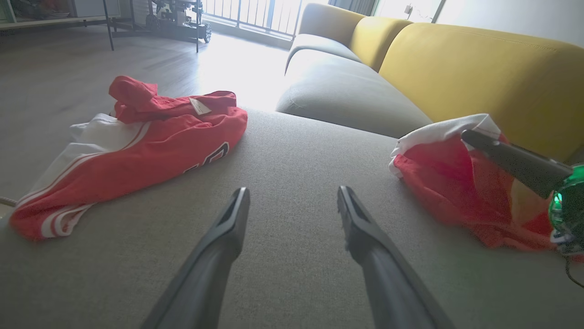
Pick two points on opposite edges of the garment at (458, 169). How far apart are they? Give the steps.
Actual span ≈ 18.2 cm
Endpoints: (427, 126), (516, 248)
Apparent span = √((516 - 427)² + (248 - 126)²) = 151 px
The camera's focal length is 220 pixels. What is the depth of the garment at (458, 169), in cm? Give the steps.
Distance = focal length × actual span / apparent span = 220 × 18.2 / 151 = 26.5 cm
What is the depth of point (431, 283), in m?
0.21
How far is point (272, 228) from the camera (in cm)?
22.3
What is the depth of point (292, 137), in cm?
37.6
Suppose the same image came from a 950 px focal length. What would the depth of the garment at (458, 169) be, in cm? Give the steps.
Distance = focal length × actual span / apparent span = 950 × 18.2 / 151 = 114.5 cm
